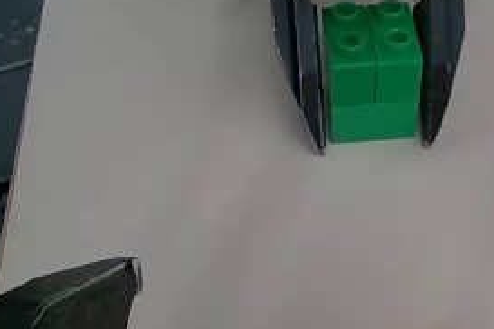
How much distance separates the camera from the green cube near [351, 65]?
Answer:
approximately 229mm
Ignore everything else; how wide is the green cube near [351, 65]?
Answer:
approximately 15mm
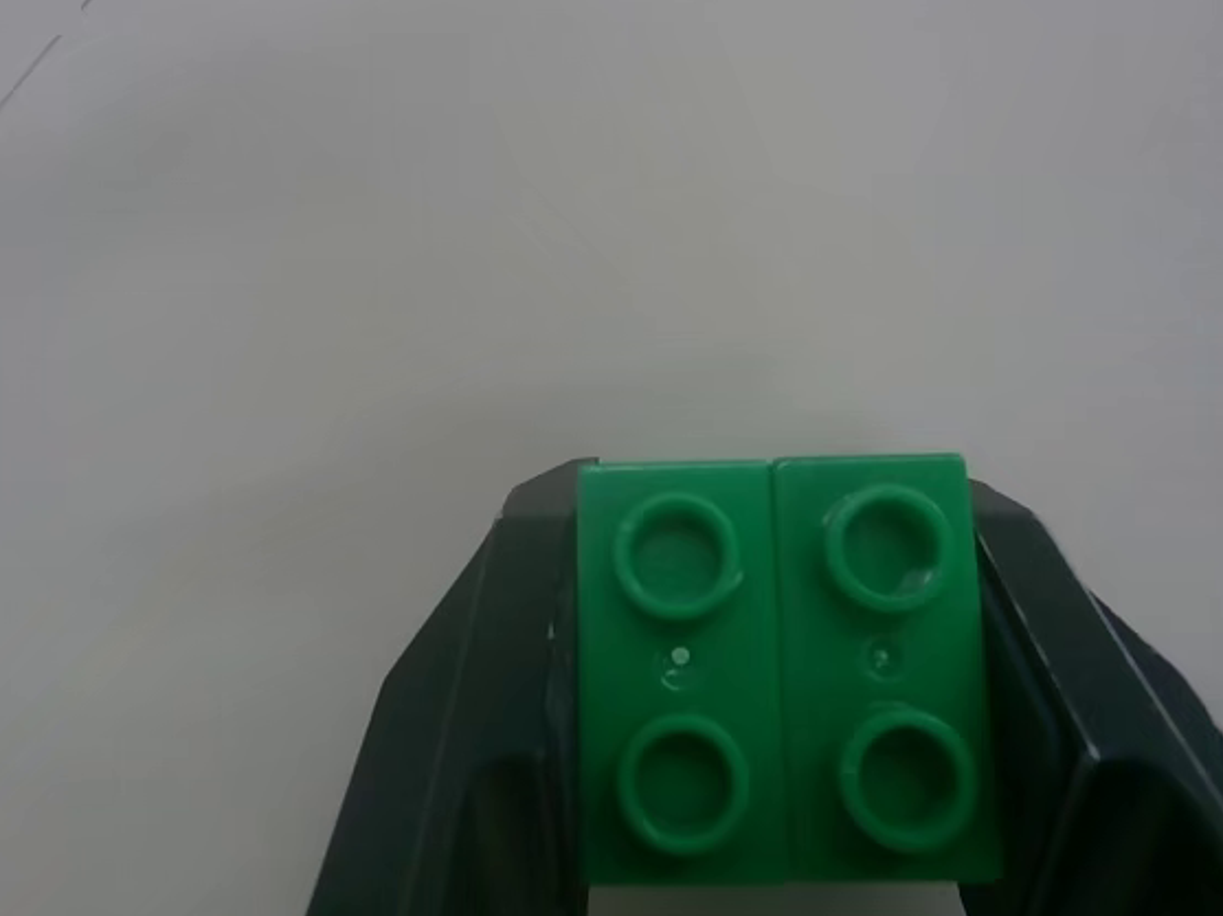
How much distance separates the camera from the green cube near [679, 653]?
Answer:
approximately 70mm
